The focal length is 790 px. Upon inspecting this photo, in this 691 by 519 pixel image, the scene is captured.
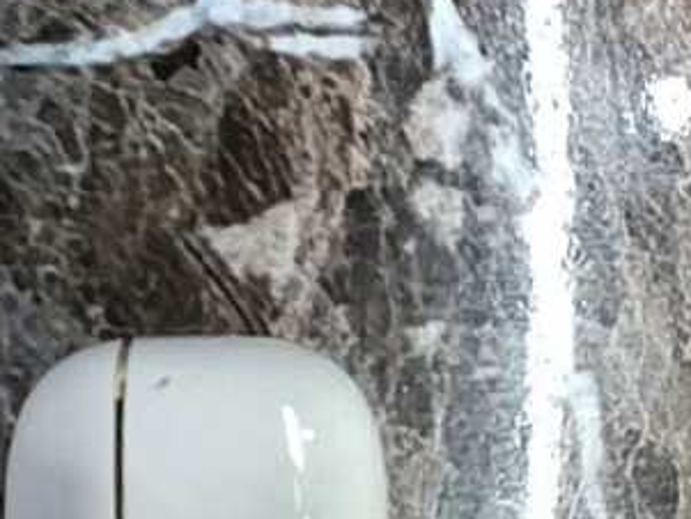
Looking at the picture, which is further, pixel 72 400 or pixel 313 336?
pixel 313 336

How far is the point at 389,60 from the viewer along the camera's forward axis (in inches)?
4.97

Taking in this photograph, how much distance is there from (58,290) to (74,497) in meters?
0.05

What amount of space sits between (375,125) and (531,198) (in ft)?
0.09

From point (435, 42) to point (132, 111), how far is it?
5.1cm

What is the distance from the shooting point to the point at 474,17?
0.13 meters

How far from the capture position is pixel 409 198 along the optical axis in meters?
0.12

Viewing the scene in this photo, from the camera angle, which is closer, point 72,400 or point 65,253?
point 72,400

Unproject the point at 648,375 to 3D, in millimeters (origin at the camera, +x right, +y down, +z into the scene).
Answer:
(52, 20, 127)

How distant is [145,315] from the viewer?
0.396ft

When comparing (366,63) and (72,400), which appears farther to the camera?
(366,63)

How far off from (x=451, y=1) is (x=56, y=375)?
0.288 ft

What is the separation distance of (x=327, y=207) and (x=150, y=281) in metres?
0.03

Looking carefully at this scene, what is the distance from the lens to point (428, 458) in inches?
4.86

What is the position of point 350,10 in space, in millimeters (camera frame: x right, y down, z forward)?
(1, -41, 126)

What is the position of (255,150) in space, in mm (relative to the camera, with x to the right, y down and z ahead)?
(-14, -17, 124)

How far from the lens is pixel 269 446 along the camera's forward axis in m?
0.08

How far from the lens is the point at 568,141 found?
12.8cm

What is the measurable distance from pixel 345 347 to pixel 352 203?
0.89 inches

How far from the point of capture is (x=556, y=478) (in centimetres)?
12.5

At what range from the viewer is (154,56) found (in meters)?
0.12
